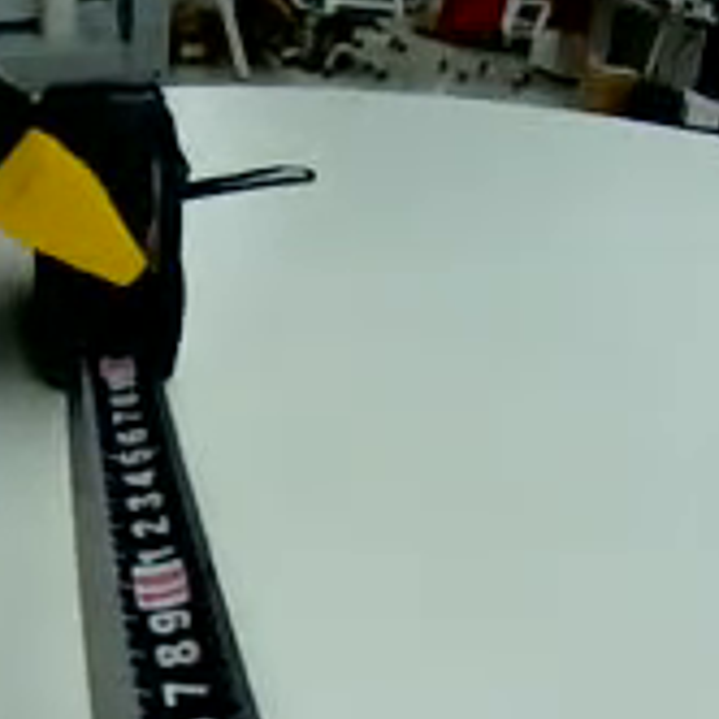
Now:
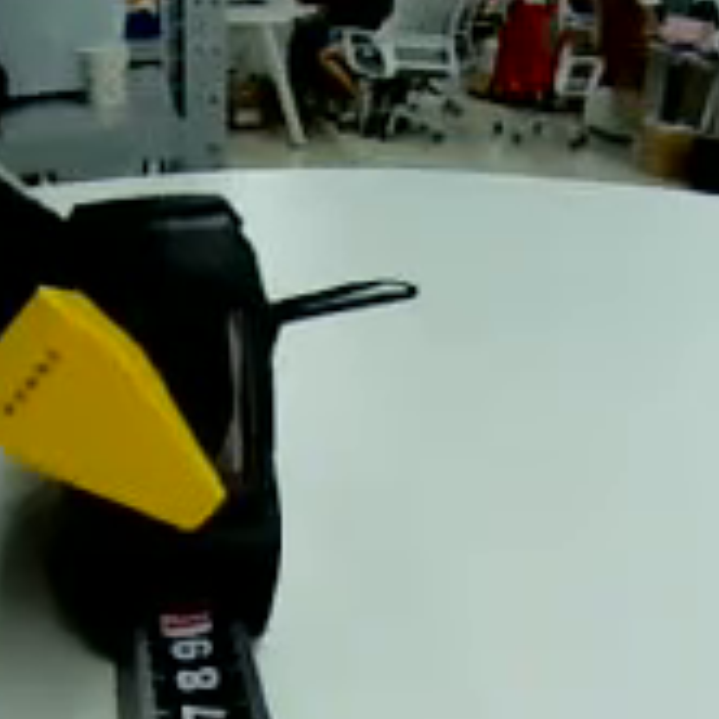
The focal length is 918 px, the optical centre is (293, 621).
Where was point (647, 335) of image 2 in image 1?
[508, 213]
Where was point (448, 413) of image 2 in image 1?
[326, 256]
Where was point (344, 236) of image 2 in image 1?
[280, 147]
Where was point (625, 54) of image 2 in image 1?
out of view
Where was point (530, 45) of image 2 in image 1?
out of view
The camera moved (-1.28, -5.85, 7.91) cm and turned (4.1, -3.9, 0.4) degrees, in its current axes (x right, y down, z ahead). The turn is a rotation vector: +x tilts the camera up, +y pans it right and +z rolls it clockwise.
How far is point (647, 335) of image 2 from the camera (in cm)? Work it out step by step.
Match in image 1: (508, 213)
Lens distortion: too large to triangulate
Depth by eye ≈ 36.4 cm
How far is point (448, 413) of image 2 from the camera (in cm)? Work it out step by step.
Match in image 1: (326, 256)
Lens distortion: too large to triangulate
Depth by eye ≈ 29.1 cm
